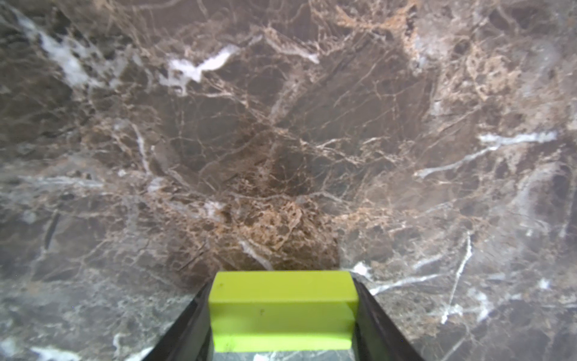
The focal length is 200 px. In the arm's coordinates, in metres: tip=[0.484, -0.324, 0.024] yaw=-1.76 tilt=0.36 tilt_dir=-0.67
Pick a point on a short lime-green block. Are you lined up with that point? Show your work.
Short lime-green block: pixel (281, 312)
Where the gripper would land: (281, 294)
Offset right in the picture ~ -0.003 m
Offset up in the picture ~ 0.004 m
Picture right, in the arm's axes = (cos(yaw), sin(yaw)) = (cos(-1.76), sin(-1.76)) = (-0.188, -0.982)
Picture up, in the arm's axes = (-sin(yaw), cos(yaw)) = (0.982, -0.188)
Move = offset right * picture right + offset up * picture up = -0.003 * (-0.188, -0.982) + 0.004 * (0.982, -0.188) = (0.004, 0.002) m
New position = tip + move = (0.484, -0.324) + (0.004, 0.002) = (0.488, -0.322) m
Distance to move = sqrt(0.004**2 + 0.002**2) = 0.004 m
Lined up (within 0.02 m)? 0.004 < 0.02, so yes
